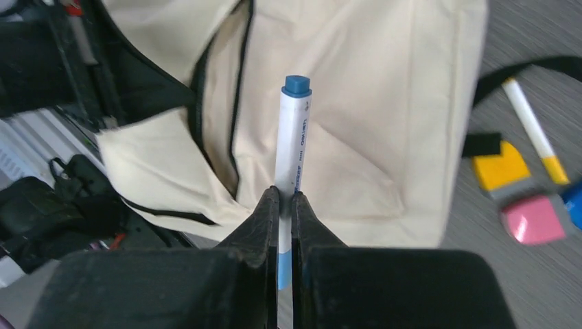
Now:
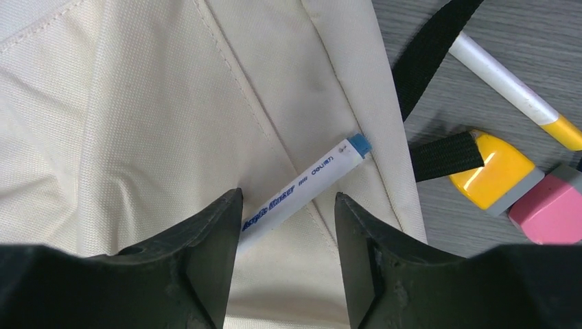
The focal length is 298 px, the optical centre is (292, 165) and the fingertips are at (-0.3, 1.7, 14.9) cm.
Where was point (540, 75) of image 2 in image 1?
[552, 129]
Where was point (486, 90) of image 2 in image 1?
[516, 123]
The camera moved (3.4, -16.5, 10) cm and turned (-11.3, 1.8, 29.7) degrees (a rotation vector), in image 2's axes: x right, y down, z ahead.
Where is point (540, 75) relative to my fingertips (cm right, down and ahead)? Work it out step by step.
Match in image 1: (552, 129)
Lens distortion: small
Without the rotation = (552, 129) rotated by (11.3, -1.8, -29.7) degrees = (488, -61)
Shift in y = -61 - 75 = -136 px
Pixels from centre = -61 - 165 = -226 px
Depth = (focal length × move down - pixels from centre × move ahead) / shift = (298 × (-16.5) - (-226) × 10) / (-136) = (-4917 - (-2260)) / (-136) = -2657 / (-136) = 19.5 cm
Right of the camera ≈ 16.4 cm
Down from the camera ≈ -6.0 cm
From the fingertips = (right, down, depth) - fingertips = (16.4, -6.0, 19.5) - (-0.3, 1.7, 14.9) = (16.7, -7.7, 4.6) cm
Between the fingers? no
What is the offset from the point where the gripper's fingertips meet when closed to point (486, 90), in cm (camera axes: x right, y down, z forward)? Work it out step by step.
Match in image 1: (516, 123)
Lens distortion: small
Without the rotation = (516, 123) rotated by (11.3, -1.8, -29.7) degrees = (452, -48)
Shift in y = -48 - 90 = -138 px
Pixels from centre = -48 - 165 = -213 px
Depth = (focal length × move down - pixels from centre × move ahead) / shift = (298 × (-16.5) - (-213) × 10) / (-138) = (-4917 - (-2130)) / (-138) = -2787 / (-138) = 20.2 cm
Right of the camera ≈ 13.3 cm
Down from the camera ≈ -5.2 cm
From the fingertips = (right, down, depth) - fingertips = (13.3, -5.2, 20.2) - (-0.3, 1.7, 14.9) = (13.6, -6.9, 5.3) cm
Between the fingers? no
